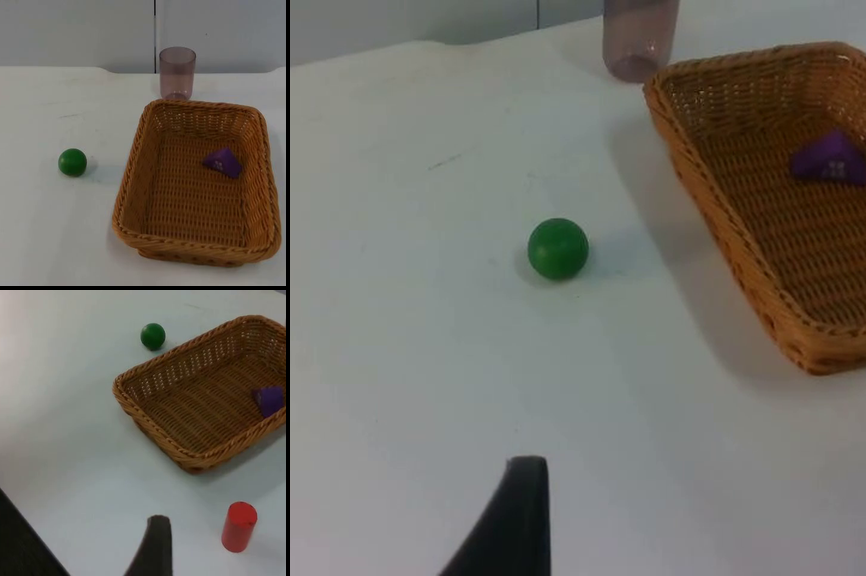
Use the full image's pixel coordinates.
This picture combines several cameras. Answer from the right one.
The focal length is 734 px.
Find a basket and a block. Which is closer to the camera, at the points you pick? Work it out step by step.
Basket: at (720, 227), depth ≈ 50.0 cm
Block: at (831, 159), depth ≈ 58.1 cm
Compare the depths: 50.0 < 58.1
Closer to the camera: basket
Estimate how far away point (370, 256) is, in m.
0.56
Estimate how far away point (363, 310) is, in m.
0.52
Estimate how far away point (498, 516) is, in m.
0.12
